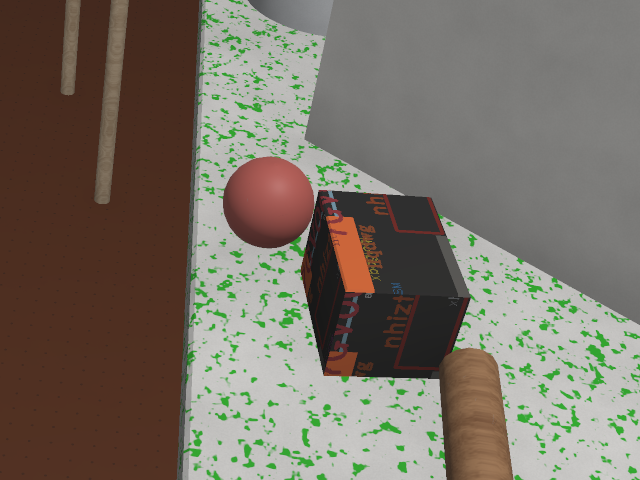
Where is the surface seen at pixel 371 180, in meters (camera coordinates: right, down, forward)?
(0.027, -0.032, 0.597)

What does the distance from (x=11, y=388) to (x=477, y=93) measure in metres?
1.240

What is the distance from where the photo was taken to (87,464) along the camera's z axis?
1.543 metres

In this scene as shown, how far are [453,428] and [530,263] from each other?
0.507ft

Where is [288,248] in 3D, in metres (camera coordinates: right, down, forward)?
(-0.015, 0.004, 0.535)

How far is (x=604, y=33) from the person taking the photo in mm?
491

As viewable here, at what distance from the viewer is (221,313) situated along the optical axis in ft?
1.602

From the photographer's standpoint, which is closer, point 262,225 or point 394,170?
point 262,225

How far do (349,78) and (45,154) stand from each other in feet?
5.330

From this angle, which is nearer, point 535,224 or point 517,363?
point 517,363

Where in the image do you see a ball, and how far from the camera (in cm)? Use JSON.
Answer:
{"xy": [268, 202], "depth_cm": 50.3}

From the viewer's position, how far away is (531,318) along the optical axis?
20.75 inches

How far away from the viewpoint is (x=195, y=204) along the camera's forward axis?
1.809ft

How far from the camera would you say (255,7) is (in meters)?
0.736

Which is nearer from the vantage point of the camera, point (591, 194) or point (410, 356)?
point (410, 356)

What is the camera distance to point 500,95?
0.534 m

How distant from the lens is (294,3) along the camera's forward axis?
71.4 cm

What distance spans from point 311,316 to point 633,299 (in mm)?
159
